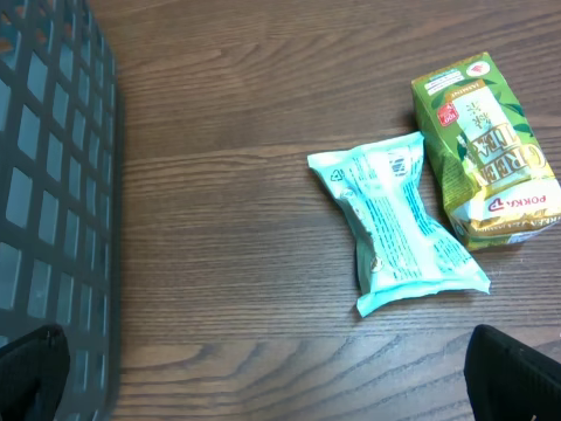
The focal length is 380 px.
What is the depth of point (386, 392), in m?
0.243
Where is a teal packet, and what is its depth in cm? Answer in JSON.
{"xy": [415, 263], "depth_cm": 23.7}
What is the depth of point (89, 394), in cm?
21.0
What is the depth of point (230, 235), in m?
0.304
